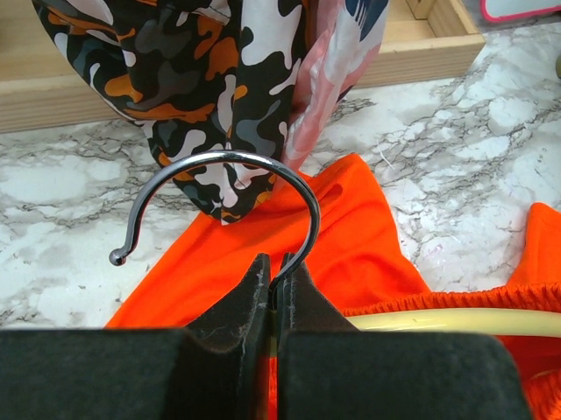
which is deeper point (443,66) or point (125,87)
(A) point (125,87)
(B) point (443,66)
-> B
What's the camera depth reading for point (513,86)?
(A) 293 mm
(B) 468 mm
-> B
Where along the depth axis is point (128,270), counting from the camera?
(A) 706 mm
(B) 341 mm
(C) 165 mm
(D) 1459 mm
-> B
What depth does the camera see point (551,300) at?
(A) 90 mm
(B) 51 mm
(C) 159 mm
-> C
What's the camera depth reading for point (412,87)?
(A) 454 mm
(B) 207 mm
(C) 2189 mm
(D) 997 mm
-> A
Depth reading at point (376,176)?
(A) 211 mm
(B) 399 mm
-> B
